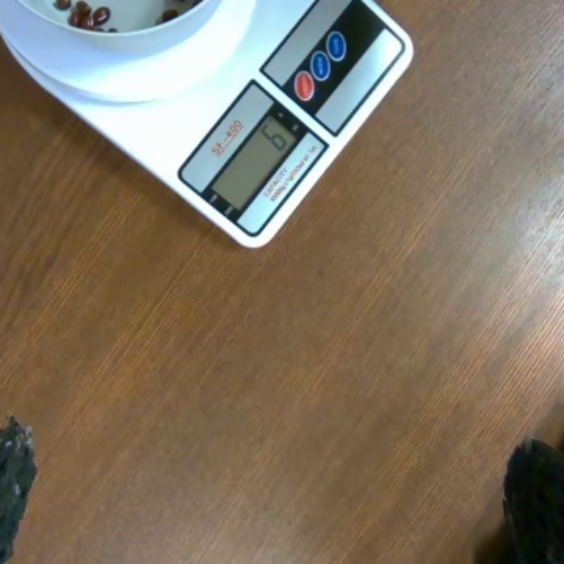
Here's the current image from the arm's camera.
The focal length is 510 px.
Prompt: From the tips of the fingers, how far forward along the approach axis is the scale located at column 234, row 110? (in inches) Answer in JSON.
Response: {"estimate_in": 8.6}

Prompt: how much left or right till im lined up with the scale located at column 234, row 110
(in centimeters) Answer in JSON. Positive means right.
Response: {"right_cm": -2.4}

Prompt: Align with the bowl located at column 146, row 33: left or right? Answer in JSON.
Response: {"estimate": "left"}

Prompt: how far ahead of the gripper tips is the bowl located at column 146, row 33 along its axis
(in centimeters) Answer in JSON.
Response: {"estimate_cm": 16.7}

